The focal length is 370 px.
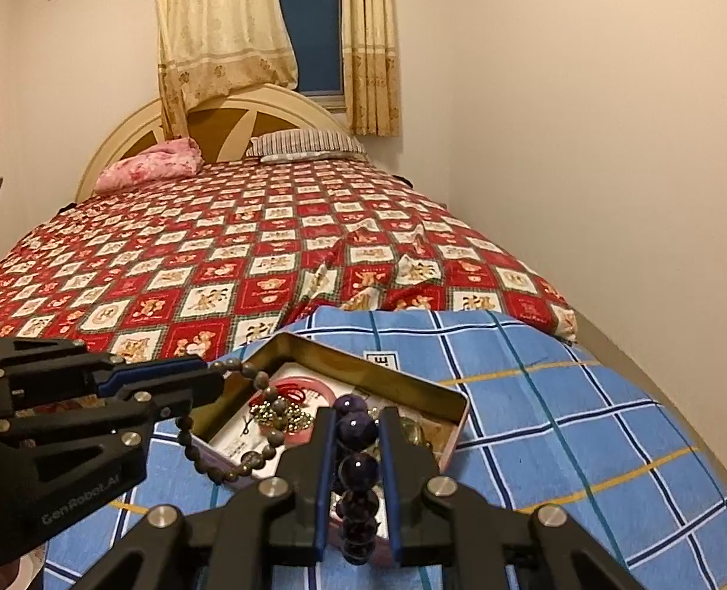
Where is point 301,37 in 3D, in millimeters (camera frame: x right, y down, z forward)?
(-368, -1619, 1824)

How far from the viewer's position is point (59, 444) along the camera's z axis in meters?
0.080

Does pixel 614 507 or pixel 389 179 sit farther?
pixel 389 179

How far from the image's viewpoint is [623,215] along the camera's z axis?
1085 mm

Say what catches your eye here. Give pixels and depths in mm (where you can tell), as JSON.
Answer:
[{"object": "dark purple bead bracelet", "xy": [354, 464]}, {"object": "gold metal tin", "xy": [411, 384], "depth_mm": 309}]

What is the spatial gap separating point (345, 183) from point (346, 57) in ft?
3.971

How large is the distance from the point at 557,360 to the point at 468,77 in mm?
2161

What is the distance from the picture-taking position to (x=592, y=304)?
1.307 m

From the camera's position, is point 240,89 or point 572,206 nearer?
point 572,206

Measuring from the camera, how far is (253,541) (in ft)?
0.182

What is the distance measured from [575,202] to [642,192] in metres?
0.365

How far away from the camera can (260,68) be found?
1.789 meters

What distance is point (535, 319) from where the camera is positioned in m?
0.515

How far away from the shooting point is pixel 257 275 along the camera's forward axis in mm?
568

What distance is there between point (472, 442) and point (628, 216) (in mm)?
1250

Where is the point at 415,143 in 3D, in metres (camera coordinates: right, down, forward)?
(0.353, -1.031, 2.297)

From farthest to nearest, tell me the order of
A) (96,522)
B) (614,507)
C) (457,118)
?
(457,118), (614,507), (96,522)

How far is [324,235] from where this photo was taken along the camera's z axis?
0.760m
